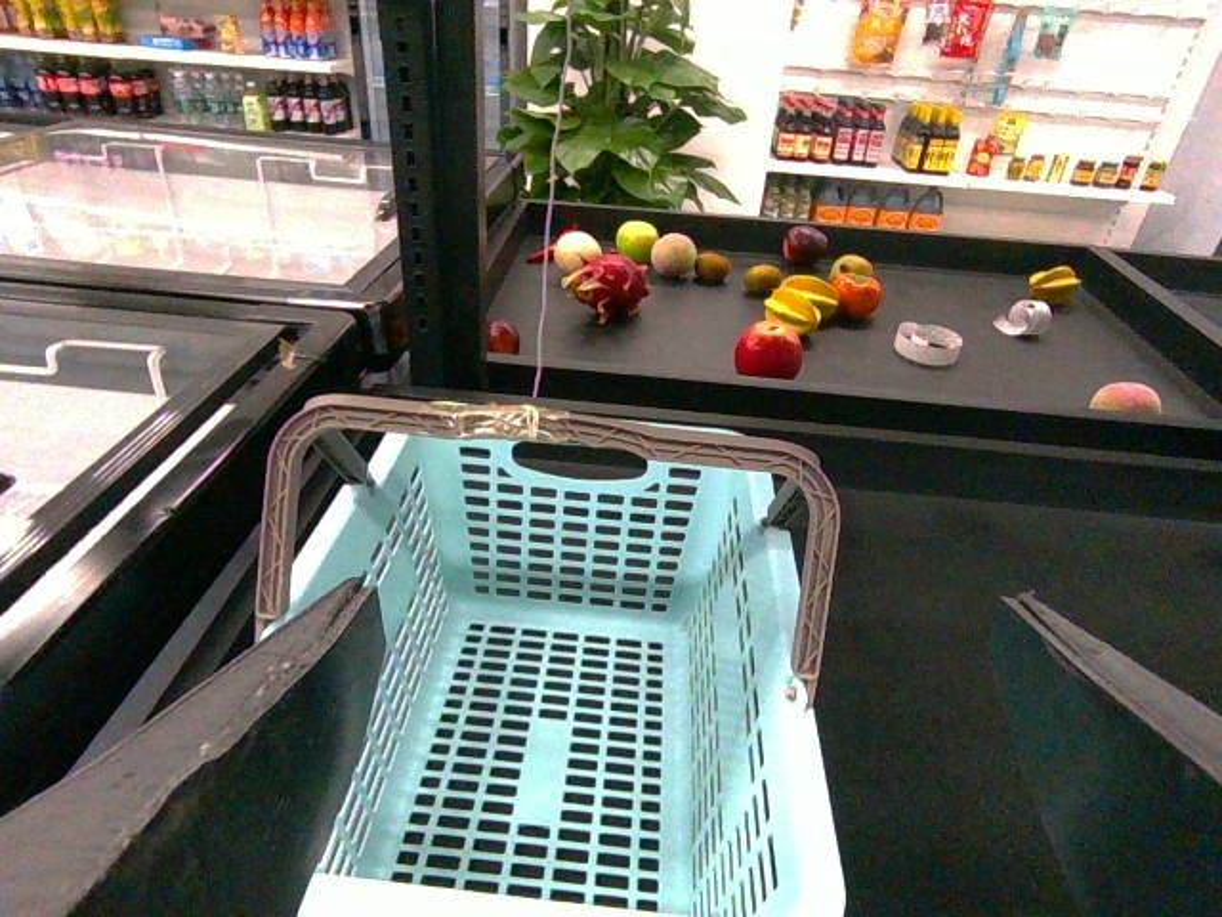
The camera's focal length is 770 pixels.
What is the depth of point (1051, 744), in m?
0.090
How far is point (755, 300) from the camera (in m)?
1.415
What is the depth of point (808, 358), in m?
1.224
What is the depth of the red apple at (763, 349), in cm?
110.8
